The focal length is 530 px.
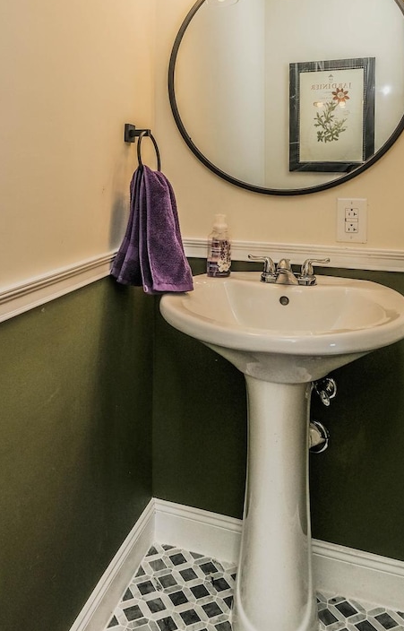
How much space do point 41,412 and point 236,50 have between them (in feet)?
3.61

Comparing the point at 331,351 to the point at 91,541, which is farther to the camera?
the point at 91,541

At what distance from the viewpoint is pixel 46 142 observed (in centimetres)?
104

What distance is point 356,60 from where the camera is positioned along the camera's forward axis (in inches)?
52.8

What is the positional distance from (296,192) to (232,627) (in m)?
1.15

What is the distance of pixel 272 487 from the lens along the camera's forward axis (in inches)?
50.5

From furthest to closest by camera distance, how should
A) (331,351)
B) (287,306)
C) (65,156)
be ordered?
(287,306) → (65,156) → (331,351)

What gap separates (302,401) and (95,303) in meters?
0.55

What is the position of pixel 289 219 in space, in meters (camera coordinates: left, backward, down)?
(-0.25, -1.48, -0.28)

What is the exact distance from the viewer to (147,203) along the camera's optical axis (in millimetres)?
1314

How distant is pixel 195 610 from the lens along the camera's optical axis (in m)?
1.47

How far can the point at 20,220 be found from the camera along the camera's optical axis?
0.98 m

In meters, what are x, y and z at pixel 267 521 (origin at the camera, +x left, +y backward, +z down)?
(-0.16, -1.30, 0.49)

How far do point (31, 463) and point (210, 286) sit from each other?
0.61 m

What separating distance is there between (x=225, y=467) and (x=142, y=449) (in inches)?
10.2

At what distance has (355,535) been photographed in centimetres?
153

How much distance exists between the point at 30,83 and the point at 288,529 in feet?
3.72

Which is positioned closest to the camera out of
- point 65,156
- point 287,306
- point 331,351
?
point 331,351

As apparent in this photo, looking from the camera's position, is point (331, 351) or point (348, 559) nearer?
point (331, 351)

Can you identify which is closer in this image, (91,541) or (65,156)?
(65,156)

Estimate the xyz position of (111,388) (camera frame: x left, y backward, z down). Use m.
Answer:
(0.24, -1.42, 0.19)

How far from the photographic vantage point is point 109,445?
1.42m

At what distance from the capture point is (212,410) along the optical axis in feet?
5.36
